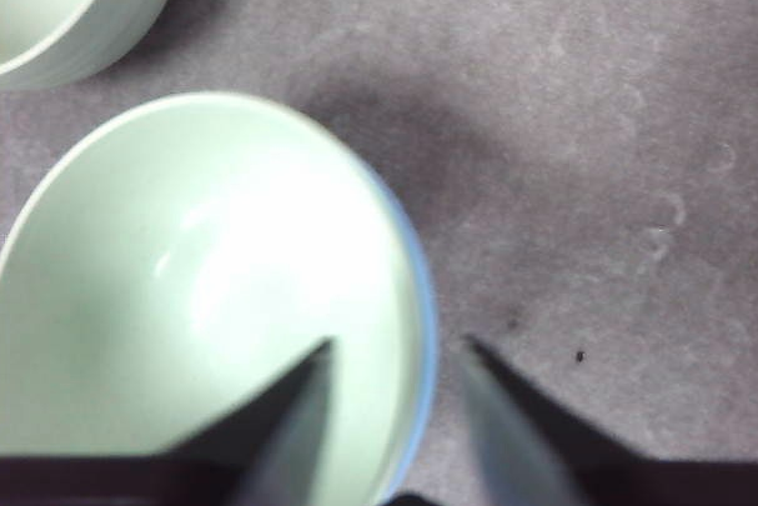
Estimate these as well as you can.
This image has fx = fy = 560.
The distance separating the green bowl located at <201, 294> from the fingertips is 4.4 inches.
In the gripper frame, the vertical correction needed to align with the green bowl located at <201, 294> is 1.0 inches down.
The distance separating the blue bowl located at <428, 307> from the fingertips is 1.1 inches.
